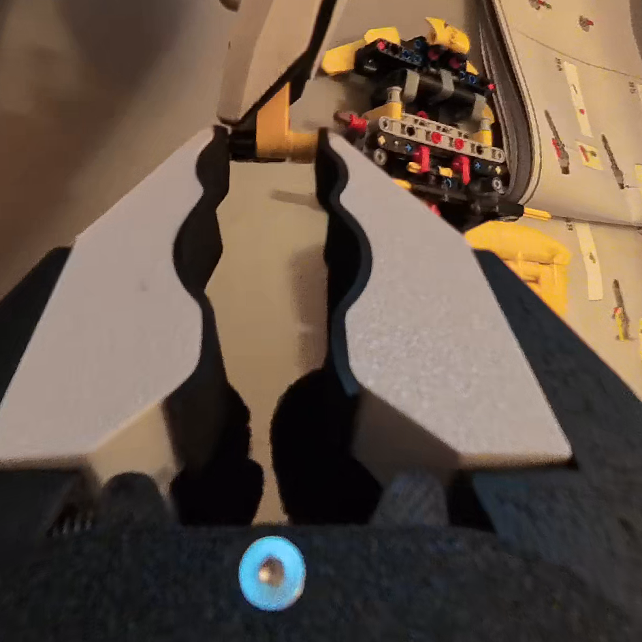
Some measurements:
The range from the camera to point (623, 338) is 15.5 inches.
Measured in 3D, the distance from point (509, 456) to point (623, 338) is 14.5 inches.
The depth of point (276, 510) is 9.6 inches.
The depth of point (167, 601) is 2.1 inches.
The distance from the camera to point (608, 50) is 15.4 inches.
